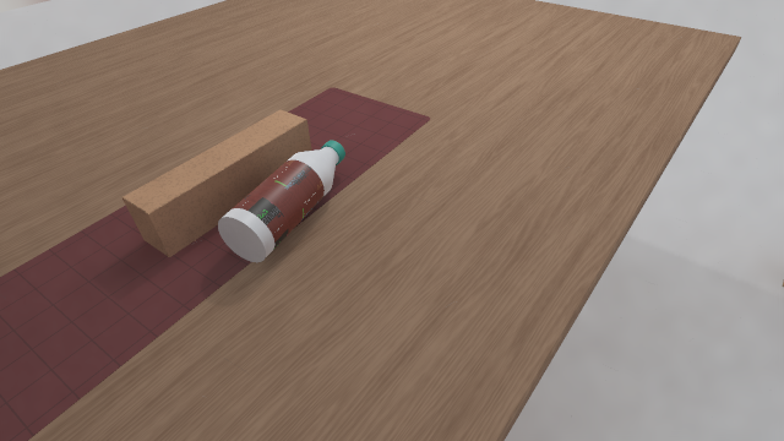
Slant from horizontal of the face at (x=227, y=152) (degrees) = 0
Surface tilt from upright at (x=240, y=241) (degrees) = 0
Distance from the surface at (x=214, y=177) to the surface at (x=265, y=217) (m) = 0.092
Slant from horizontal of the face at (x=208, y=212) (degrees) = 90
